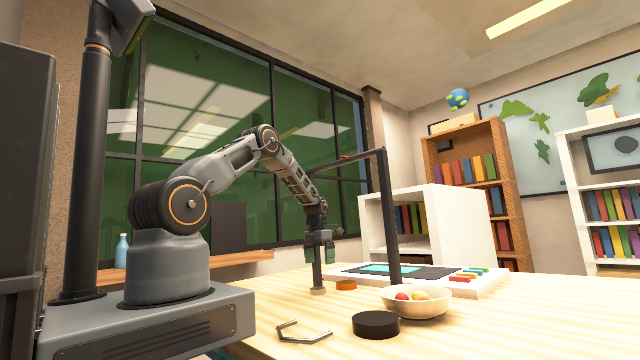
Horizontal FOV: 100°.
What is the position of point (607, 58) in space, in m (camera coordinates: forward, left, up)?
(3.301, -3.516, 1.486)

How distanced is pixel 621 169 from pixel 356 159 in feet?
11.363

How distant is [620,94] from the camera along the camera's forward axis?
3128 millimetres

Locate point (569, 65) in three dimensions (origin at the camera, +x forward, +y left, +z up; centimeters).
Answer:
(355.1, -328.3, 150.7)

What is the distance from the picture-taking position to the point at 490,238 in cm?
253.7

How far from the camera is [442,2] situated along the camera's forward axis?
8.493ft

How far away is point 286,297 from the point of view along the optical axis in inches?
36.09

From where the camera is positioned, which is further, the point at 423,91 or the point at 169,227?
the point at 423,91

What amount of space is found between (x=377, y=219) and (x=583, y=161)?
9.071ft

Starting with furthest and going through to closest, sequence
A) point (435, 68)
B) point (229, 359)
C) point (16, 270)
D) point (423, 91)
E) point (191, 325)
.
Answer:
point (423, 91) → point (435, 68) → point (229, 359) → point (191, 325) → point (16, 270)

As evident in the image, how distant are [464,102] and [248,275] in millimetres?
3483

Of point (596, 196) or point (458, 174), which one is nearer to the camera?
point (596, 196)

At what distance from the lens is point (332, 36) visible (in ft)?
9.791

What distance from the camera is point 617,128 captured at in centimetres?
278.1

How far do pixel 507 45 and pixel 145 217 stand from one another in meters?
4.298

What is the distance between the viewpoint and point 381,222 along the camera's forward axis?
7.860ft

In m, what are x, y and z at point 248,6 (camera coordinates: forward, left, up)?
(2.507, 0.664, 1.612)

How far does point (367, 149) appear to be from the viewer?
4.007m

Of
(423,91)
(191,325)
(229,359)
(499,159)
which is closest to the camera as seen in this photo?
(191,325)

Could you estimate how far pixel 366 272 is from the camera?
1096mm

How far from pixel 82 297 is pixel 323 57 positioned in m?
3.355

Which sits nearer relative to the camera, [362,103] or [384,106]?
[362,103]

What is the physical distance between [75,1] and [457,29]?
11.111ft
